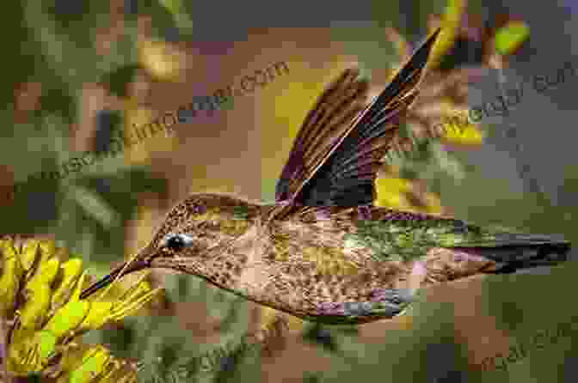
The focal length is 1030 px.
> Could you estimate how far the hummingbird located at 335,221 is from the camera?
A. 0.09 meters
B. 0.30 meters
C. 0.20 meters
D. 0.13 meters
C
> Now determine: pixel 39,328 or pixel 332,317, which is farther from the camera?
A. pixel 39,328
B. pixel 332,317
B
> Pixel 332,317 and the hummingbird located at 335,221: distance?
0.02 meters
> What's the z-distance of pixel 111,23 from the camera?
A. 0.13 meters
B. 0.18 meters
B
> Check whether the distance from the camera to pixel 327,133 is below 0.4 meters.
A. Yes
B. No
A
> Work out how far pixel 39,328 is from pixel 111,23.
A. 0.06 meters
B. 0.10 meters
A
